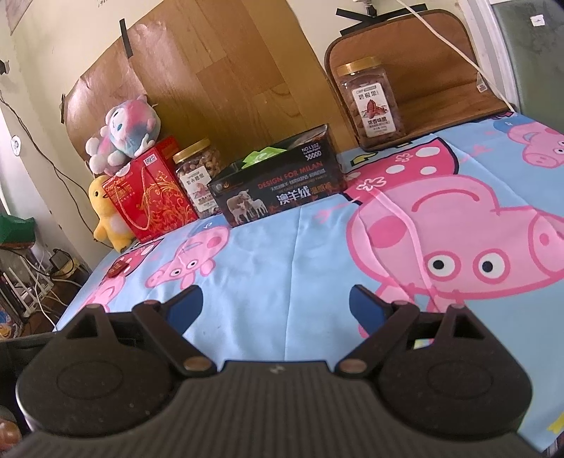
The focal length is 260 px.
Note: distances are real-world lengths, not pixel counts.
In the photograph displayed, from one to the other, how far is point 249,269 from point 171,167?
0.344m

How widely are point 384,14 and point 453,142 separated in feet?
1.107

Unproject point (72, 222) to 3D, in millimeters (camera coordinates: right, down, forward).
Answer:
(-705, -11, 715)

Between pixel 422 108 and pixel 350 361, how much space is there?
587 millimetres

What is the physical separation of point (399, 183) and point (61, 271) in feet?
3.091

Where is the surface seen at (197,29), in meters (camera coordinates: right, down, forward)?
(-0.176, -0.448, 0.455)

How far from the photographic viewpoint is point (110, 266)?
0.599m

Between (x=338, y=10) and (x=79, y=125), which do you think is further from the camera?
(x=79, y=125)

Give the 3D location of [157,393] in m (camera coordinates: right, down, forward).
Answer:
(-0.025, 0.036, 0.043)

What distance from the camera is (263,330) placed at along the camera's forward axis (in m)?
0.213

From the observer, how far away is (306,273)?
0.248 m

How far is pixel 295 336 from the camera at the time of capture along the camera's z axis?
0.640 ft

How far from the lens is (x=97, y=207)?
0.590 m

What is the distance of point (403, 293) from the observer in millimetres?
178

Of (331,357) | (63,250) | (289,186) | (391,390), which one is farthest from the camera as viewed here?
(63,250)

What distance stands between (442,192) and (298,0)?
496 mm

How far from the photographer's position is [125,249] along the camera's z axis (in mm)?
654

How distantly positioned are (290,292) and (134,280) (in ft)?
1.095

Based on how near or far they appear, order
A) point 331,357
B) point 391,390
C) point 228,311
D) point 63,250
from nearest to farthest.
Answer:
point 391,390
point 331,357
point 228,311
point 63,250

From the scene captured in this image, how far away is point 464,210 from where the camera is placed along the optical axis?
8.11 inches

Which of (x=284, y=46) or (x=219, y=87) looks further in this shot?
(x=219, y=87)

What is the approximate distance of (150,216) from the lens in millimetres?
579
